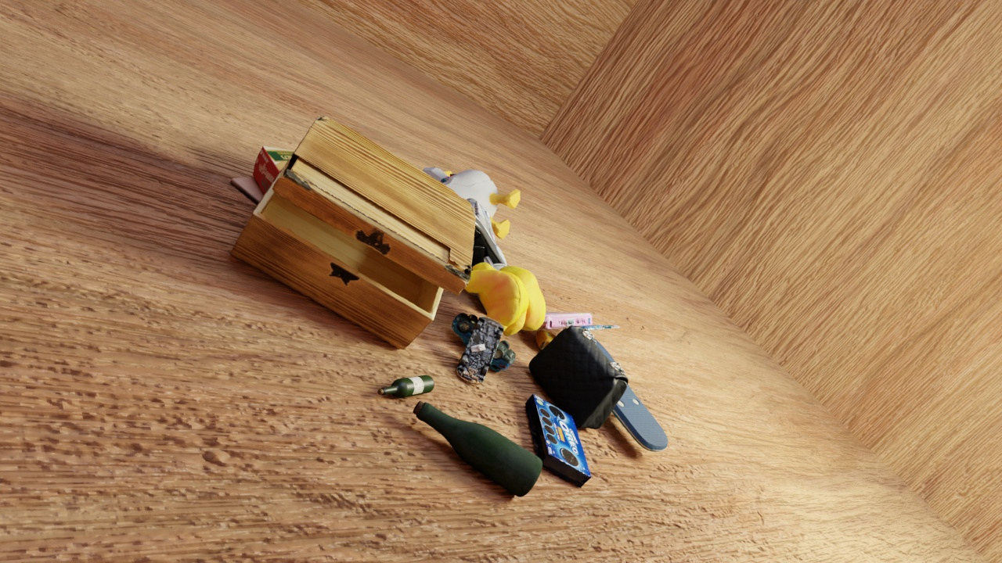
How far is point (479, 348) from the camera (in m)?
1.08
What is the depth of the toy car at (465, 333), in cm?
116.8
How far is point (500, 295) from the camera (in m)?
1.17
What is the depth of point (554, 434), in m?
1.06
